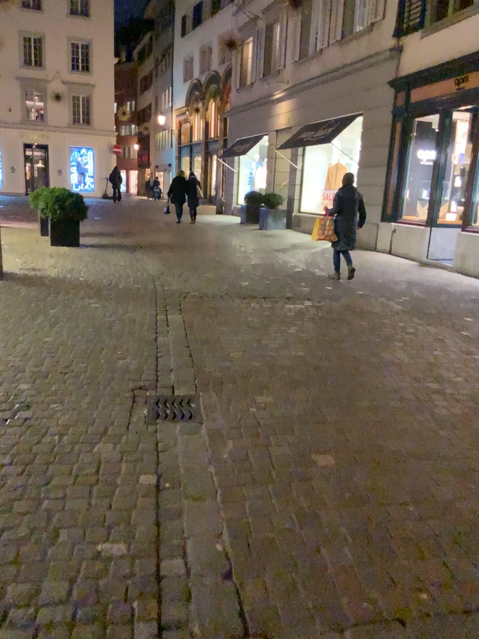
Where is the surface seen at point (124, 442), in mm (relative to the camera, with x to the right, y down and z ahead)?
(-591, 672, 2742)

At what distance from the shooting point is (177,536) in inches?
80.4

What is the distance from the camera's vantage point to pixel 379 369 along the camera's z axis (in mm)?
3990

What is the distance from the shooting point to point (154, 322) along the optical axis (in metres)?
4.93

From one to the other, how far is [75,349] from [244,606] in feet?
8.93

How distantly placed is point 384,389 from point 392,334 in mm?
1427

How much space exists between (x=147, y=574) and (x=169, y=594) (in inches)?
4.7

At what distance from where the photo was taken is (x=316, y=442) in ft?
9.27

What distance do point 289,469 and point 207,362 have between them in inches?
62.5

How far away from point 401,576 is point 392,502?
46 cm

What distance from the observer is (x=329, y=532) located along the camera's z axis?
6.88ft

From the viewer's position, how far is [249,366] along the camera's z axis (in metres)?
3.93

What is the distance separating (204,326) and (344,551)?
3067mm

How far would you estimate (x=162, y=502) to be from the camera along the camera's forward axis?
2.26 meters

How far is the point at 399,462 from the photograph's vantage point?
2660mm

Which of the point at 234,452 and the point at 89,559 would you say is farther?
the point at 234,452

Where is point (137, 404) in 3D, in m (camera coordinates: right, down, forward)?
(-0.61, 0.56, 3.20)

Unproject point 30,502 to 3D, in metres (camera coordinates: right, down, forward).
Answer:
(-0.86, 0.78, 2.18)

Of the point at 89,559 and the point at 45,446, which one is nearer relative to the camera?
the point at 89,559

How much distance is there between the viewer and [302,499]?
2.30 meters
